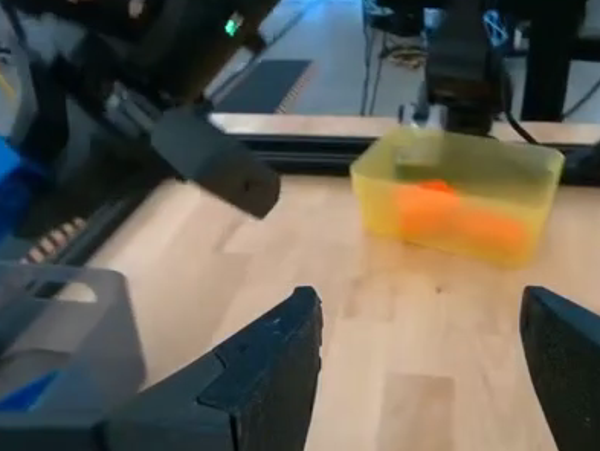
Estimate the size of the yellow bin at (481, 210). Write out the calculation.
Physical size ≈ 18.6 cm
Opposite edges: (354, 164), (548, 212)
Apparent size = sqrt((548 - 354)^2 + (212 - 164)^2) = 200 px
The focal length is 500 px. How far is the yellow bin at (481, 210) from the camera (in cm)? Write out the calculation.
Distance = focal length * physical size / apparent size = 500 * 18.6 / 200 = 46.5 cm
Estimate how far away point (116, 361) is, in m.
0.315
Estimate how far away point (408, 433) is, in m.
0.317
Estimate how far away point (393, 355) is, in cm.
36.9
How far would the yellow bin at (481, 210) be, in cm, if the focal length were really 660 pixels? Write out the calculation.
Distance = focal length * physical size / apparent size = 660 * 18.6 / 200 = 61.4 cm
